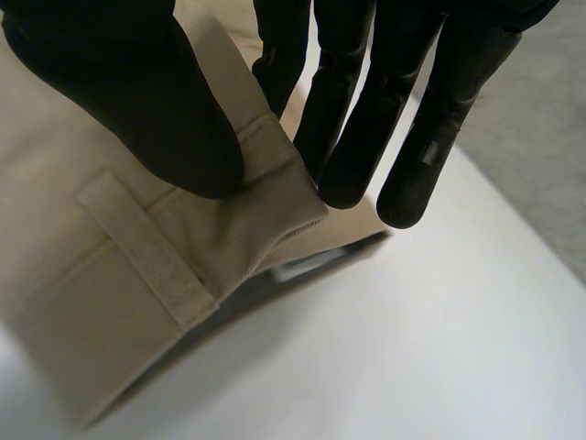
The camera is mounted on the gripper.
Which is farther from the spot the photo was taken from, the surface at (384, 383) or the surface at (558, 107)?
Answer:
the surface at (558, 107)
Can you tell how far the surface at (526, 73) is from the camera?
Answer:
approximately 21.5in
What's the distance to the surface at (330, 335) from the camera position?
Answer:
approximately 9.5in
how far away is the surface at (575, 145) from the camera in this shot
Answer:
approximately 21.0in
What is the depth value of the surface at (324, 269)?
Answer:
approximately 10.7in
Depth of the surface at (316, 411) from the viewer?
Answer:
approximately 8.1in
